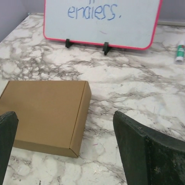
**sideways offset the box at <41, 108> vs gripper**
70 mm left.

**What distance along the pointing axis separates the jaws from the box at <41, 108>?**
166 mm.

